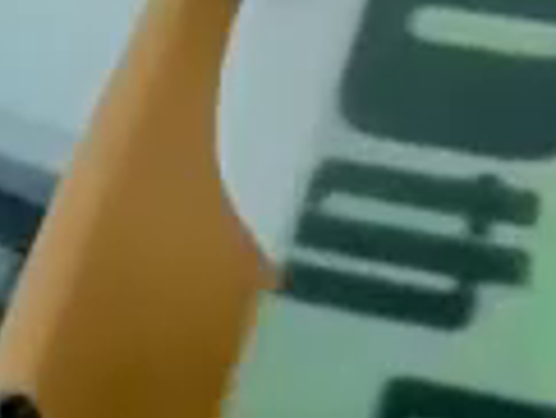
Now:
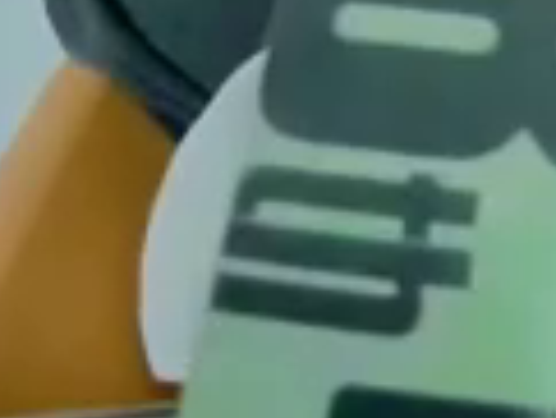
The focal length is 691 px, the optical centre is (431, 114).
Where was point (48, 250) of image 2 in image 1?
[156, 149]
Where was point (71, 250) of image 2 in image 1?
[180, 146]
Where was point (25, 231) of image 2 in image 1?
[132, 135]
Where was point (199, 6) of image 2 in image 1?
out of view
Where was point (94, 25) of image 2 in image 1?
out of view
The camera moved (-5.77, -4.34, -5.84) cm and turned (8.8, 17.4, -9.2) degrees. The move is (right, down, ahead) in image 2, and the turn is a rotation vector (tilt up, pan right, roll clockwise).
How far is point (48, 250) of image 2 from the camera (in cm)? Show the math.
In image 1: (156, 149)
Lens distortion: too large to triangulate
Estimated depth ≈ 41.4 cm
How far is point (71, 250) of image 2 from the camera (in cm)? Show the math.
In image 1: (180, 146)
Lens distortion: too large to triangulate
Estimated depth ≈ 42.5 cm
